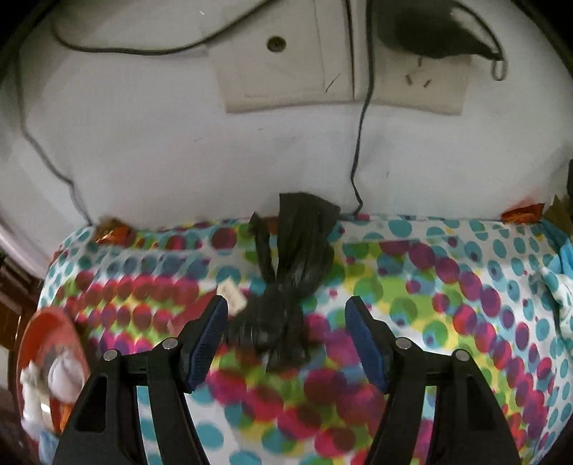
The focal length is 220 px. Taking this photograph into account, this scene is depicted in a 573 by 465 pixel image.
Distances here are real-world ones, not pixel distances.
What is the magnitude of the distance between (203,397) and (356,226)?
19.9cm

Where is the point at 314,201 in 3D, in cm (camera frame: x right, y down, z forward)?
(2.4, -3.5, 18.5)

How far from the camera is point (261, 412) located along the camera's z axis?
0.397ft

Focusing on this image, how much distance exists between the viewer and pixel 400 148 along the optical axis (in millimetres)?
143

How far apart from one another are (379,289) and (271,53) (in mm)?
184

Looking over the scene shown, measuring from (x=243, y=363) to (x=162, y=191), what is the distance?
18.1 cm

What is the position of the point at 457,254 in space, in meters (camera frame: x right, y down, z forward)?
(0.166, 0.011, 0.166)

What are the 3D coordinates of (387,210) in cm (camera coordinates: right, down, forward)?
(9.9, -3.2, 19.8)

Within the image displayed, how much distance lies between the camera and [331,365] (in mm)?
136

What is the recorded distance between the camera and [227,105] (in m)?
0.126

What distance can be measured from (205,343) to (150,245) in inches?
8.07

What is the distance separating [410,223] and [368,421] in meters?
0.179

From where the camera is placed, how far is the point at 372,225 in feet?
0.648

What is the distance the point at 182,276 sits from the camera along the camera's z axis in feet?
0.645

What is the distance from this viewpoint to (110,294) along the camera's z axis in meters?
0.195

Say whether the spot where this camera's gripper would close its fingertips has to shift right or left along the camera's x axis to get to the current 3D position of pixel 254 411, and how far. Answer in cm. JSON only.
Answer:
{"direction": "left", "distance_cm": 2.4}

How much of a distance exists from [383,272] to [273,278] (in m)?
0.093

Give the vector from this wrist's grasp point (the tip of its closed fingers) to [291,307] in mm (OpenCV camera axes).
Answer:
(2, 4, 6)

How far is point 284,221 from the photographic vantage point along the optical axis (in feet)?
0.559

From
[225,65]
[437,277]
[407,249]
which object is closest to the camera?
[225,65]

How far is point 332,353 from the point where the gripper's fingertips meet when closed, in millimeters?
55

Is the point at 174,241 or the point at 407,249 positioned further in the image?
the point at 174,241

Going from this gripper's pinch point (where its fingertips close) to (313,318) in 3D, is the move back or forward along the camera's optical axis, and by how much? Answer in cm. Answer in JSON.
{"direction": "forward", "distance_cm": 3.0}

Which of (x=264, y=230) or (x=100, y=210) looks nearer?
(x=264, y=230)

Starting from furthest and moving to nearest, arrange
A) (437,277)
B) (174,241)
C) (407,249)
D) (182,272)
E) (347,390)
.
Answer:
(174,241) > (182,272) > (407,249) > (437,277) > (347,390)

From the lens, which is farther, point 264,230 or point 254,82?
point 264,230

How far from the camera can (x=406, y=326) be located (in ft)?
0.465
